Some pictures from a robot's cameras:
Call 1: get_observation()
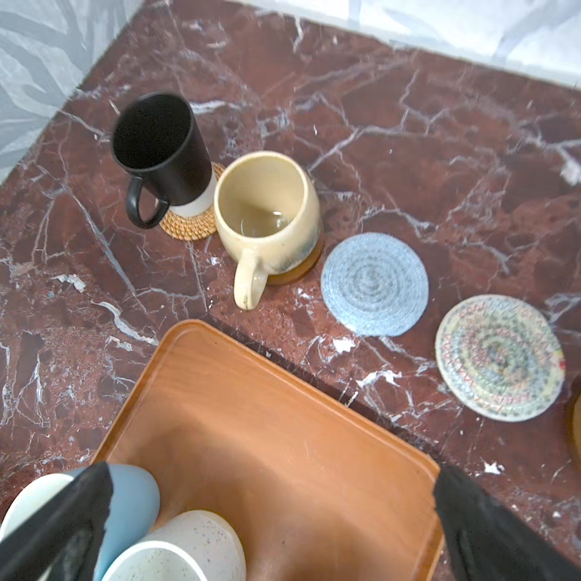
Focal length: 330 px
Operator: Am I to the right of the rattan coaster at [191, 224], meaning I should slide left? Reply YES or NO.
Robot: YES
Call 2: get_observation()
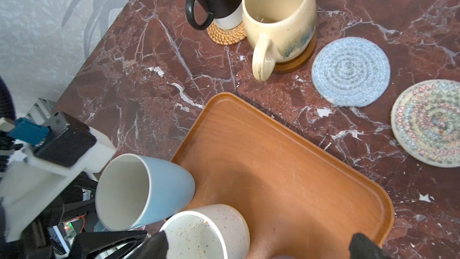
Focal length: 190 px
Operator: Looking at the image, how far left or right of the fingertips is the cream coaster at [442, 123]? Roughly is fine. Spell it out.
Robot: twenty-four centimetres right
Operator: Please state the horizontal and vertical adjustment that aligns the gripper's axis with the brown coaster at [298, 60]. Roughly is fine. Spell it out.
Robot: seven centimetres right; five centimetres up
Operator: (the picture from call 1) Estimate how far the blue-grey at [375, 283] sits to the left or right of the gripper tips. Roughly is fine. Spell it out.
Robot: eleven centimetres right
